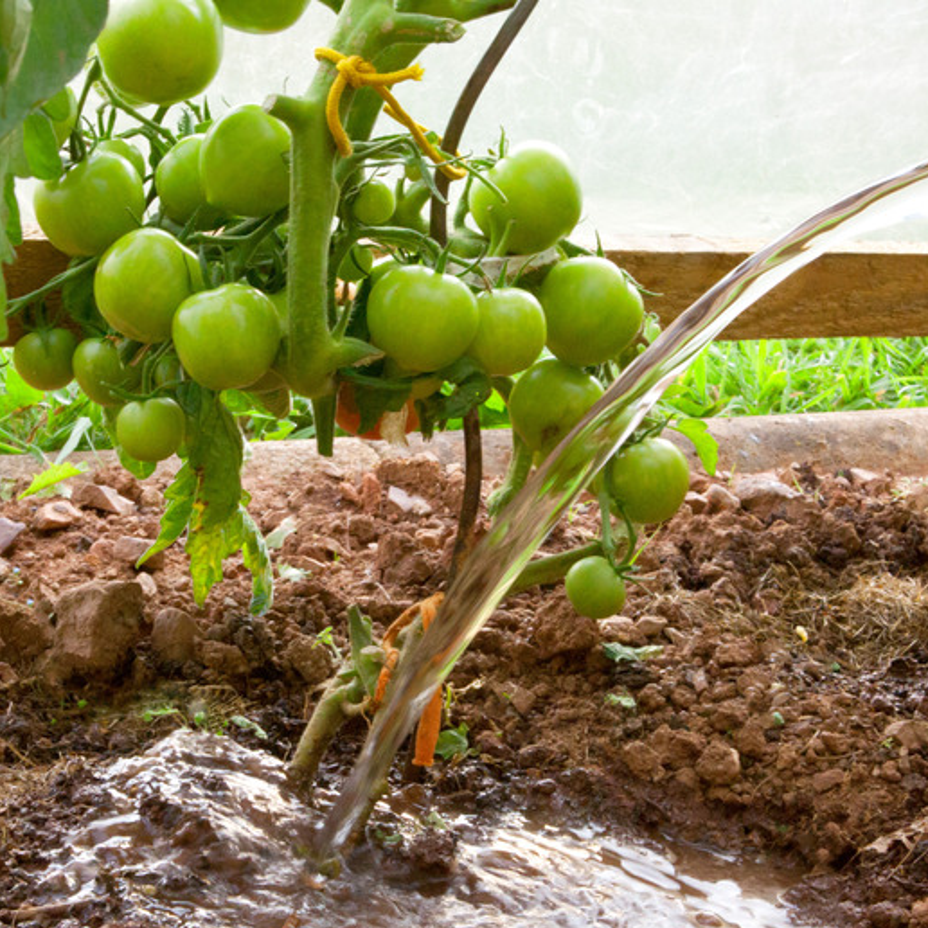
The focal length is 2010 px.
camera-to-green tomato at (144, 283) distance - 996 mm
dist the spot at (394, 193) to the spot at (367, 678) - 295 mm
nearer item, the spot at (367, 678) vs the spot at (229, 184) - The spot at (229, 184)
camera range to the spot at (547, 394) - 1107 mm
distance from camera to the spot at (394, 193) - 1109 mm
